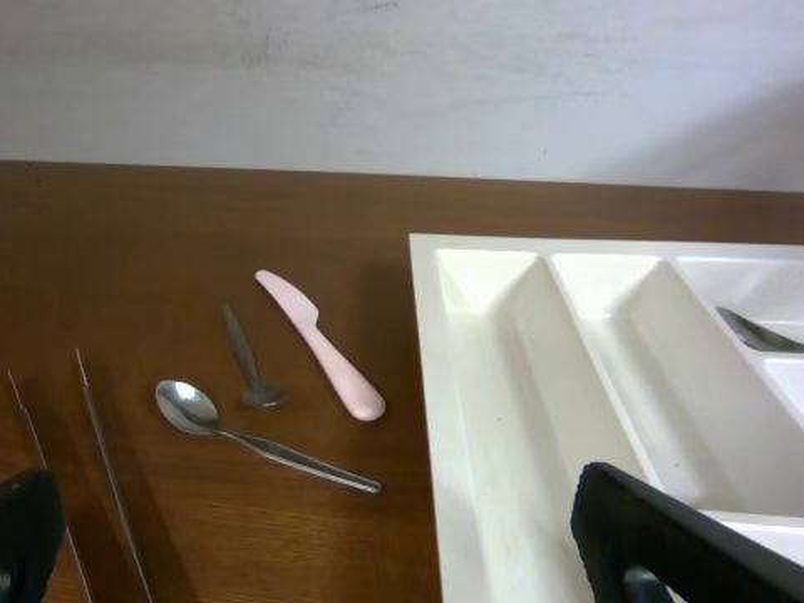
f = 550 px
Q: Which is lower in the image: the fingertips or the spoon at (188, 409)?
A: the fingertips
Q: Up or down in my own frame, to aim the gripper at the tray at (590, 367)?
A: down
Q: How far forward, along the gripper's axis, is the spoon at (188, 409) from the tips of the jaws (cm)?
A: 19.5
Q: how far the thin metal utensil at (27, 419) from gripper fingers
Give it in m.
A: 0.290
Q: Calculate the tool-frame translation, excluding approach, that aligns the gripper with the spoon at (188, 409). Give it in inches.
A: 3.2 left, 5.1 down
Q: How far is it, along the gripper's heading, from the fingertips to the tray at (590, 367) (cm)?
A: 17.6
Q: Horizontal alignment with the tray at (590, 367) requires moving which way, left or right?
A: right
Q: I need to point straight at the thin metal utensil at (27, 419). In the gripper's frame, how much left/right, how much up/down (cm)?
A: 17.6 left, 13.3 down
